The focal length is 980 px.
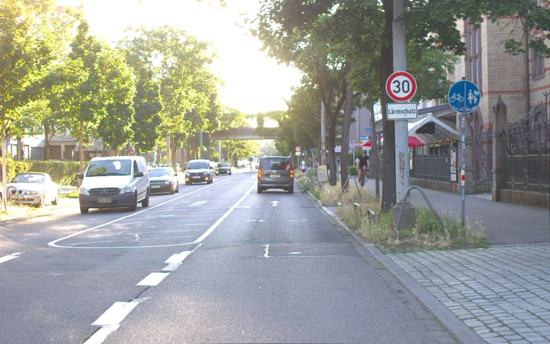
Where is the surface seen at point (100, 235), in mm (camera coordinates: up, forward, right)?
(-1414, 20844, -3668)

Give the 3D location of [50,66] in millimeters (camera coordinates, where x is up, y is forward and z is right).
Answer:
(3609, 34944, -7911)

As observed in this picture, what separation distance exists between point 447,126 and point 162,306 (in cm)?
4903

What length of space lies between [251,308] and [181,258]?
563 centimetres

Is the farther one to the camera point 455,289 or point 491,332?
point 455,289

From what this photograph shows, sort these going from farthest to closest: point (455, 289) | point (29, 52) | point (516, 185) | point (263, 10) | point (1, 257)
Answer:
point (29, 52)
point (516, 185)
point (263, 10)
point (1, 257)
point (455, 289)

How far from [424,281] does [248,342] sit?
441 centimetres

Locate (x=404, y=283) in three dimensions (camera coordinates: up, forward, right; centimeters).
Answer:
(-142, 1214, 162)

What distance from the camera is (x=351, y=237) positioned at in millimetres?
19483

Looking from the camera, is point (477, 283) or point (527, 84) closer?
point (477, 283)

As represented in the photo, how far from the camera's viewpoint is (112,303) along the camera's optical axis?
10494 mm

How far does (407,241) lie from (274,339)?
9167mm

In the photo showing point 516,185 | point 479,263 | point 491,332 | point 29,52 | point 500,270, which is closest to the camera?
point 491,332

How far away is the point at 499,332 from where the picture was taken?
8545 millimetres

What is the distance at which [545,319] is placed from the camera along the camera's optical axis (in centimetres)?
888

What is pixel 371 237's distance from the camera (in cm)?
1878

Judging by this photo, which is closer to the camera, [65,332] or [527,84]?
[65,332]

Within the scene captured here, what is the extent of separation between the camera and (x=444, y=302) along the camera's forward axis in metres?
10.3

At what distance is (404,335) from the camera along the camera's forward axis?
8490mm

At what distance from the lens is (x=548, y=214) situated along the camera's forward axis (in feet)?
70.9

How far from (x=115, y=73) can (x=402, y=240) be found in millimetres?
33692

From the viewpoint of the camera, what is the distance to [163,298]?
10.9 m

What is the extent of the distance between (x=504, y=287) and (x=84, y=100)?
3819 cm
